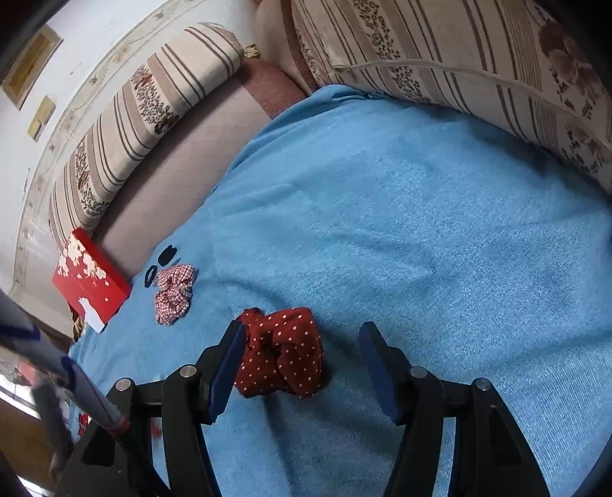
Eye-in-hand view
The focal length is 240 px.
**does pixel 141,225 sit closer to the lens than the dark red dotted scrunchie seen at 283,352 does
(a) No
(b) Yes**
a

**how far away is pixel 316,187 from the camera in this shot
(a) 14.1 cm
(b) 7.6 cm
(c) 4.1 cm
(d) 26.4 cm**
d

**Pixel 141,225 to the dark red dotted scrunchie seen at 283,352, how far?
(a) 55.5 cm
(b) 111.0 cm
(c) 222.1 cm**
a

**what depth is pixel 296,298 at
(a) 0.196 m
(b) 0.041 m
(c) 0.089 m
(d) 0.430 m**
a

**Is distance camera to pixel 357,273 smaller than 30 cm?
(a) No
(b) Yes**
b

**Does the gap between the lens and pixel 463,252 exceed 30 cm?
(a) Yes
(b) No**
b

